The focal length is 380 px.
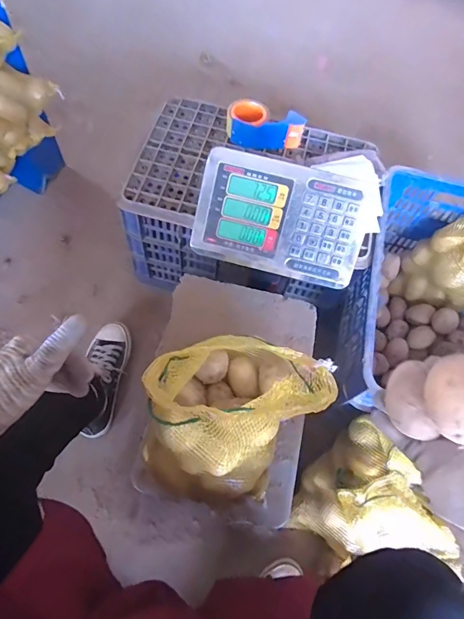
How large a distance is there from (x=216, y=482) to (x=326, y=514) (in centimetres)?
28.4

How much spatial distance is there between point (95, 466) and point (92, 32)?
166.9 centimetres

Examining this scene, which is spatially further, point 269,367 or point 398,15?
point 398,15

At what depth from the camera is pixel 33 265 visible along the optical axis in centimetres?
99.2

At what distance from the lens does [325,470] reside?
2.395ft

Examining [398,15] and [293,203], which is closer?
[293,203]

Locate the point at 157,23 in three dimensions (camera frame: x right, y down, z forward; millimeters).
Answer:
(-307, -1175, 1554)

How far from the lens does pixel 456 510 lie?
11.44 inches

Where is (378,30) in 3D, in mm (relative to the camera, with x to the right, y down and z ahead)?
(667, -1270, 1720)

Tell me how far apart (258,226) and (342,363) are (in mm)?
353

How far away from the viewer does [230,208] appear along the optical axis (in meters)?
0.58

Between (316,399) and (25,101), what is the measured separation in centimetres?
84.9

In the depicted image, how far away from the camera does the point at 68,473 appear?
793 millimetres

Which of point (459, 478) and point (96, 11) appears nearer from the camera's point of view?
point (459, 478)

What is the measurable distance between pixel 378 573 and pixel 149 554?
488mm

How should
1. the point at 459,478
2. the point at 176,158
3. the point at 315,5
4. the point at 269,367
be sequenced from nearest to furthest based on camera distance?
the point at 459,478
the point at 269,367
the point at 176,158
the point at 315,5

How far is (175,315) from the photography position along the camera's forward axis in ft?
2.13

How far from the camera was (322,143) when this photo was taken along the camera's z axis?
843 millimetres

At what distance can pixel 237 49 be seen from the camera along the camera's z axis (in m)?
1.54

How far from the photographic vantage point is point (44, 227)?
102.3cm

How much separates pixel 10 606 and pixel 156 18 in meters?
1.94

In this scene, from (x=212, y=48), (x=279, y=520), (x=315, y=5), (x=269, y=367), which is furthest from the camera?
(x=315, y=5)

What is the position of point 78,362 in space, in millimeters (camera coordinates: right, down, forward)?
(-152, 53, 375)
